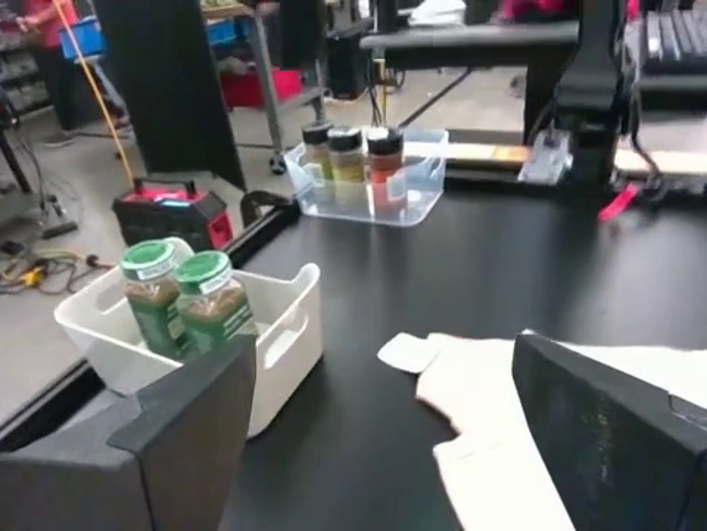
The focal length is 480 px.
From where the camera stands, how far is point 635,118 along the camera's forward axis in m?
0.57

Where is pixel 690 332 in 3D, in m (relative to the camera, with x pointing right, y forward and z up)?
(0.279, 0.397, -0.056)

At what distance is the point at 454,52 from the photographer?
955 mm

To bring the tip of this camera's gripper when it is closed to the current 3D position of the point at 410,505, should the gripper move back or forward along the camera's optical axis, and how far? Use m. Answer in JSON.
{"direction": "forward", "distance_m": 0.189}

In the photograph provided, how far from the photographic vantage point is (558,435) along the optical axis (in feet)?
0.29

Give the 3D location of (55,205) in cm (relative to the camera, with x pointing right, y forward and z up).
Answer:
(-195.2, 305.6, 39.0)

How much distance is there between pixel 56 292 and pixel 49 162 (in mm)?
2350

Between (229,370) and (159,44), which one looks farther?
(159,44)

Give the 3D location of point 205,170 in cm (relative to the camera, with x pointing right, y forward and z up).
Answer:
(-95.7, 305.8, 61.3)

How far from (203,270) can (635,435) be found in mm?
324

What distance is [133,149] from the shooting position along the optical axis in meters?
3.88

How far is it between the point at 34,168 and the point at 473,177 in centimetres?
346.3

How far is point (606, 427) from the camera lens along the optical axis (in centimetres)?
7.4

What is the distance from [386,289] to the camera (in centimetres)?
49.7

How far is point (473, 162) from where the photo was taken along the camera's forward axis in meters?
0.72

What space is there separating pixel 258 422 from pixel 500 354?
200 millimetres

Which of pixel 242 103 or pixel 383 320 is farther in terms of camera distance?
pixel 242 103

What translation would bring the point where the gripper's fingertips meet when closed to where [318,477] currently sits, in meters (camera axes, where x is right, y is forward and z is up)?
(-0.031, 0.212, -0.124)

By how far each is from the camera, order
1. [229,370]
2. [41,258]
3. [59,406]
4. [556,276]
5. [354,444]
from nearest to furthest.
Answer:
[229,370]
[354,444]
[59,406]
[556,276]
[41,258]

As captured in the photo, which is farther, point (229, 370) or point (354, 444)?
point (354, 444)

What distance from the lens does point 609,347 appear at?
1.286ft

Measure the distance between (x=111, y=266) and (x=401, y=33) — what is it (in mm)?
1969

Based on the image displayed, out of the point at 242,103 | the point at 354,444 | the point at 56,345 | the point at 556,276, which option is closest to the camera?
the point at 354,444

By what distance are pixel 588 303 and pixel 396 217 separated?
0.25m

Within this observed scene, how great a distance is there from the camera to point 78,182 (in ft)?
11.53

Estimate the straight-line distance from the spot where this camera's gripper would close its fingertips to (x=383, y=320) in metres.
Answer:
0.35

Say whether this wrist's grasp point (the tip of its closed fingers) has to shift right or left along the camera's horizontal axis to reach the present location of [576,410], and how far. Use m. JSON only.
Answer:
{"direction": "right", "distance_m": 0.030}
